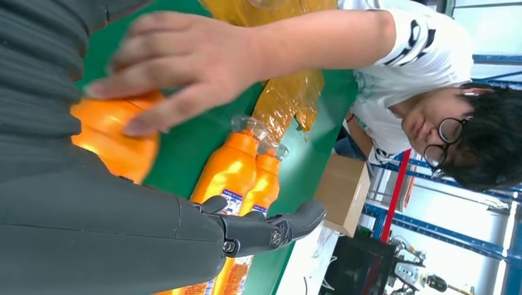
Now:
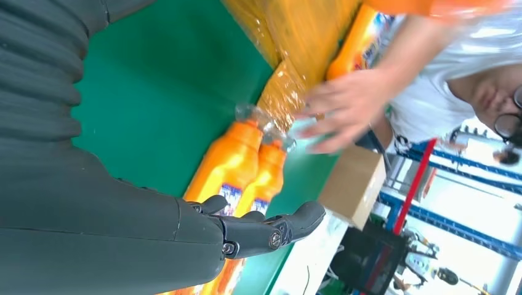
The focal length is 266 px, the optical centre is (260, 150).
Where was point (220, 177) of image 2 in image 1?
[221, 183]
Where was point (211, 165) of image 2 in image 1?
[212, 173]
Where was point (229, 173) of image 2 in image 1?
[229, 178]
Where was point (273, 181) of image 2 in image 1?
[270, 188]
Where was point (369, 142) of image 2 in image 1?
[351, 152]
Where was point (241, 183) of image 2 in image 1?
[241, 189]
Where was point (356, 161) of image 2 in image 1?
[342, 170]
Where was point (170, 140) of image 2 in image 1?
[175, 152]
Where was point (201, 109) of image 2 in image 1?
[202, 122]
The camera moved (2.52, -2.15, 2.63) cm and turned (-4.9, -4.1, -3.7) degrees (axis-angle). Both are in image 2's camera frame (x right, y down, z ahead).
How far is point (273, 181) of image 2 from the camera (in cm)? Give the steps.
Match in image 1: (270, 188)
Lens distortion: small
With the camera's turn undone = (270, 188) rotated by (4.9, 4.1, 3.7) degrees = (287, 166)
Parallax in y = 166 − 181 = -15 px
Pixels from centre = 166 − 150 = 16 px
Depth = (focal length × move down − pixels from centre × move ahead) ÷ parallax = (266 × (-2.15) − 16 × 2.63) ÷ (-15) = (-571.9 − 42.08) ÷ (-15) = -613.98 ÷ (-15) = 40.9 cm
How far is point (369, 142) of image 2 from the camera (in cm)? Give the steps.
Match in image 1: (351, 152)
Lens distortion: small
With the camera's turn undone = (351, 152) rotated by (4.9, 4.1, 3.7) degrees = (373, 136)
Parallax in y = 136 − 142 = -6 px, too small to triangulate
Depth ≈ 79.9 cm
